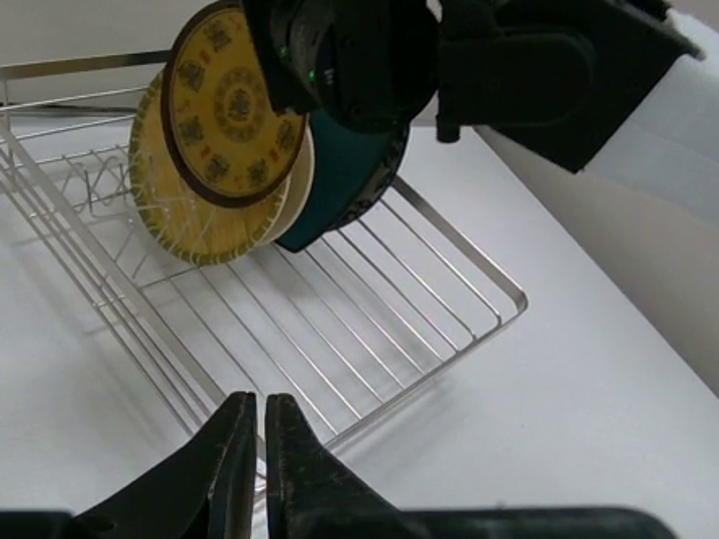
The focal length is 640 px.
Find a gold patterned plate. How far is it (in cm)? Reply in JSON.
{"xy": [234, 150], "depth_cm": 50.2}
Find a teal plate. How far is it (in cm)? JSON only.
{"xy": [356, 163], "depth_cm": 54.2}
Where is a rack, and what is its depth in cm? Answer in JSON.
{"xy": [349, 323], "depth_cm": 60.9}
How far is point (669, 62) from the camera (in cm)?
22.3
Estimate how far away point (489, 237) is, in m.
0.790
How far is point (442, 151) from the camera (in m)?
0.890
